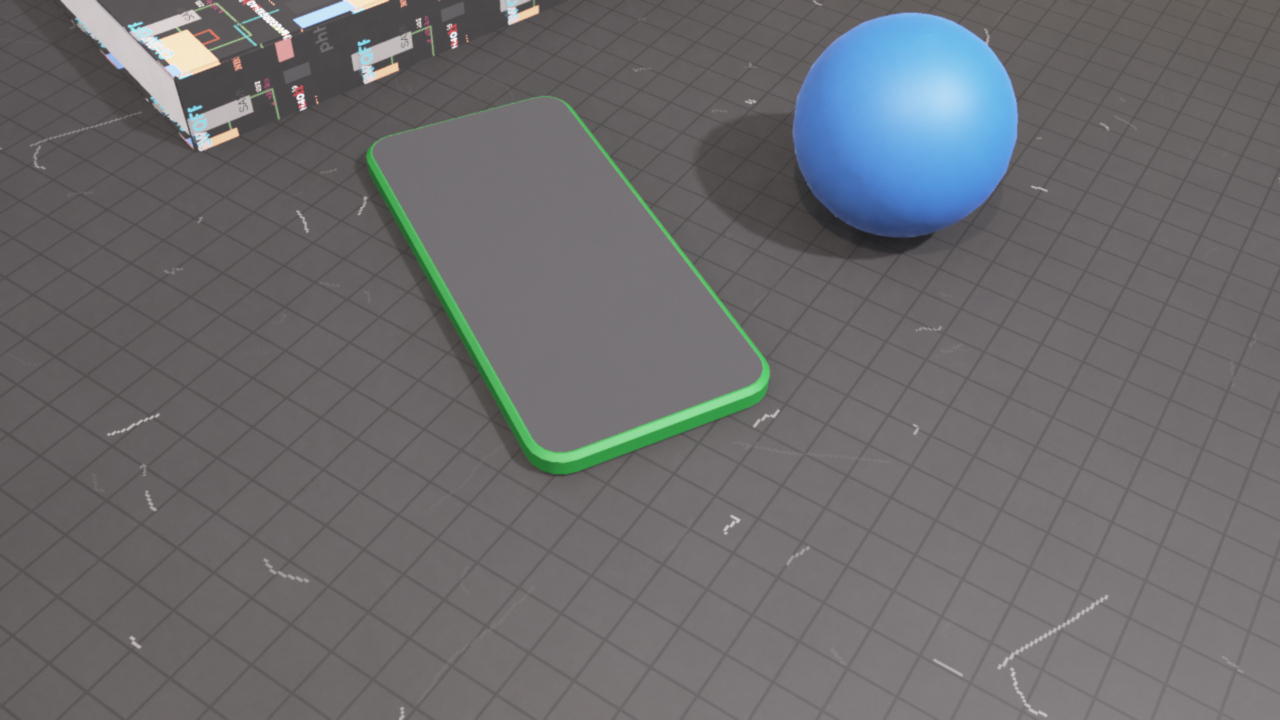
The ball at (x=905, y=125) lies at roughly 34 cm from the camera.
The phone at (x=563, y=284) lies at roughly 36 cm from the camera.
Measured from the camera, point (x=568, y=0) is 48 cm away.
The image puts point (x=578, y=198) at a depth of 38 cm.
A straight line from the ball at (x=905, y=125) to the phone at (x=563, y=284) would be 11 cm long.
